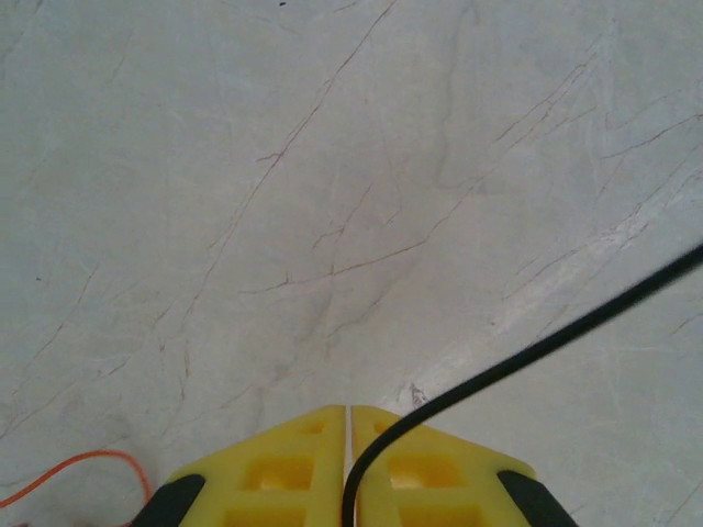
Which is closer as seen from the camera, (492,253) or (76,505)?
(492,253)

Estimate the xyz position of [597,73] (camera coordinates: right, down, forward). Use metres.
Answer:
(0.071, -0.054, 0.120)

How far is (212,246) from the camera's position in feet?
0.45

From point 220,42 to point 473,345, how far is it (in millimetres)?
120

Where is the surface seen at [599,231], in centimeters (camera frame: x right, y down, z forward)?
(7.7, -1.0, 13.0)

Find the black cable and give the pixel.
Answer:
(527, 357)

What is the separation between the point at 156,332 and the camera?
14.5 cm

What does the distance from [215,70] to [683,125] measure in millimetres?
136

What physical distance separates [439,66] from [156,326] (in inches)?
4.75

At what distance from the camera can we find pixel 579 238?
13.1cm

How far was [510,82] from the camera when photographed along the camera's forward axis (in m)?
0.12

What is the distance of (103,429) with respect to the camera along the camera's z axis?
0.507 feet

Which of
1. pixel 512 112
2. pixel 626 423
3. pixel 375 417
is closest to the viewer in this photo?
pixel 375 417

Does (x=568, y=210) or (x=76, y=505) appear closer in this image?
(x=568, y=210)

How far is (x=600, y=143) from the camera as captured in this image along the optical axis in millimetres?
124

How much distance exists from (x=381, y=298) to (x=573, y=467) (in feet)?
0.30

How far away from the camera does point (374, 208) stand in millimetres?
132

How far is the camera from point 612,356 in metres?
0.14
